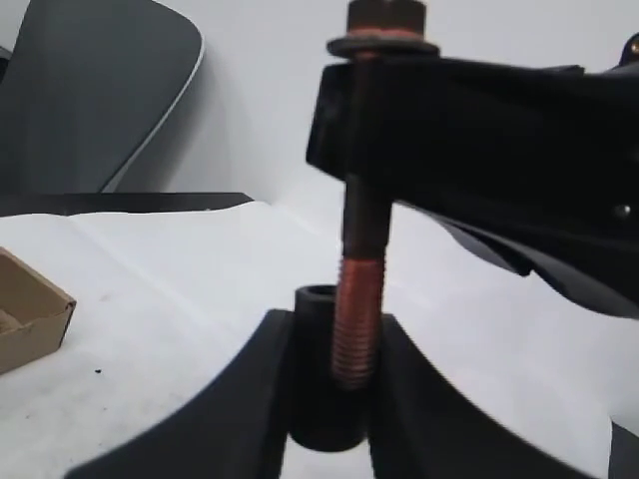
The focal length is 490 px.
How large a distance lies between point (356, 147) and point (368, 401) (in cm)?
5.5

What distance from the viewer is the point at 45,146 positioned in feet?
3.159

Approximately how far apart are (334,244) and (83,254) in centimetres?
41.8

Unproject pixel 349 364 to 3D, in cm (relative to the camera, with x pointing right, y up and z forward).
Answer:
(0.6, -3.0, 10.1)

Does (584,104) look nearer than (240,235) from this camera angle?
Yes

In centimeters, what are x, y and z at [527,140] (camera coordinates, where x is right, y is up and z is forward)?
(3.7, 1.4, 8.9)

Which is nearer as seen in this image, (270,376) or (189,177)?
(270,376)

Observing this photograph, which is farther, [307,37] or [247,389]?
[307,37]

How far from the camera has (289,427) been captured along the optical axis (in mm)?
109

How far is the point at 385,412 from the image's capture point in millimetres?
91

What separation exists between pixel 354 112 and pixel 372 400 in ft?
0.193

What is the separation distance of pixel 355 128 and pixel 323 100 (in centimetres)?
1.2

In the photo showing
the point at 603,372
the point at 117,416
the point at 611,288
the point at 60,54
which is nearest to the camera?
the point at 611,288

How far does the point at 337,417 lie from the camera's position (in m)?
0.106

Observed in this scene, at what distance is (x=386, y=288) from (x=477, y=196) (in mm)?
650

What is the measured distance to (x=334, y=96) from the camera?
0.091 m

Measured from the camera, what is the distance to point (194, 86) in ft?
3.153

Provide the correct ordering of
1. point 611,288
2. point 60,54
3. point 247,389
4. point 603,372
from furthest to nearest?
point 60,54 > point 603,372 > point 611,288 > point 247,389

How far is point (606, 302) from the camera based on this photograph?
4.57 inches

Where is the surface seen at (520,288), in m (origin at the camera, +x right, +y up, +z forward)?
(0.272, -0.096, 0.674)

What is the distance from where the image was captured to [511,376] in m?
0.606

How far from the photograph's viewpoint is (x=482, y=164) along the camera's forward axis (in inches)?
3.41

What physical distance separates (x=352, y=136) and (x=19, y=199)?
1.937 feet
